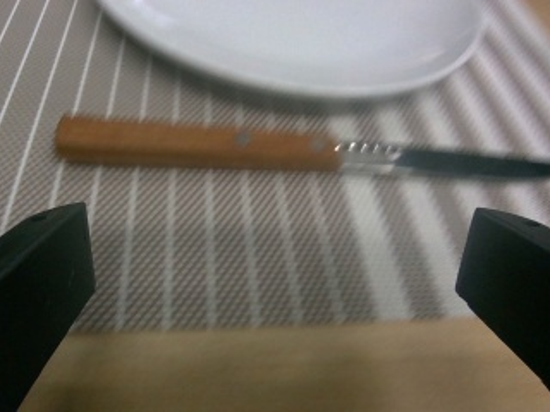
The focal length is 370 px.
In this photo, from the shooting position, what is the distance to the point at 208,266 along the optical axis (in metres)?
0.115

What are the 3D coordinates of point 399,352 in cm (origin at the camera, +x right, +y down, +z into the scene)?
(3.6, 4.3, 11.3)

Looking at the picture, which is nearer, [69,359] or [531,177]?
[69,359]

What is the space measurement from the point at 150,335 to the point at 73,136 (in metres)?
0.069

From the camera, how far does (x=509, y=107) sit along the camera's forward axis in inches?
7.40

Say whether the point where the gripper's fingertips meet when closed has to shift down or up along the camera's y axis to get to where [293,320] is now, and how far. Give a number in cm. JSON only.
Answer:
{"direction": "down", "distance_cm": 2.6}

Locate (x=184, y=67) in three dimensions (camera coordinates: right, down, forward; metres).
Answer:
(-0.040, -0.061, 0.160)

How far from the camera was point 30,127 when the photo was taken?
0.421 ft

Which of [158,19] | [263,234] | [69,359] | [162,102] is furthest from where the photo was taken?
[158,19]

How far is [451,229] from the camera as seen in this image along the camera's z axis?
0.141 m

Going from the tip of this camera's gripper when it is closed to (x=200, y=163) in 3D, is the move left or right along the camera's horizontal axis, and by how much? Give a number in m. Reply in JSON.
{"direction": "left", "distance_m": 0.025}

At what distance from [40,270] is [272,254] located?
0.234ft

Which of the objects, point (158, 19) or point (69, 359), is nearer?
point (69, 359)

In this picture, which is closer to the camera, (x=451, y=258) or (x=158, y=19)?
(x=451, y=258)

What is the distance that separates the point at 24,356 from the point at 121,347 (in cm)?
4.1

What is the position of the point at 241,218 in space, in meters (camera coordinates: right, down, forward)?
(-0.012, 0.004, 0.126)

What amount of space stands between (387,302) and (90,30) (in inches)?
6.62

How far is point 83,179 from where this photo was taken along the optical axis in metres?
0.122

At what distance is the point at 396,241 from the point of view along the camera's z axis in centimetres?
13.4

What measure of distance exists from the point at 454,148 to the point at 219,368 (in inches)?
5.15

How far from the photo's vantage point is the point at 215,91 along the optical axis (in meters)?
0.156

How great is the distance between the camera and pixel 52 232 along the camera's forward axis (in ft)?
0.220

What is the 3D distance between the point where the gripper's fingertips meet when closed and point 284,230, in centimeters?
1.4

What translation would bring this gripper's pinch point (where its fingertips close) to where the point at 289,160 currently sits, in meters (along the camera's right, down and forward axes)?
(0.006, -0.024, 0.020)

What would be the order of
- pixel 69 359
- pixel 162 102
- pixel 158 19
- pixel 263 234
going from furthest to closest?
pixel 158 19
pixel 162 102
pixel 263 234
pixel 69 359

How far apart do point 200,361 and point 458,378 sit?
0.075 metres

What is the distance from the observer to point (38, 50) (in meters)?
0.150
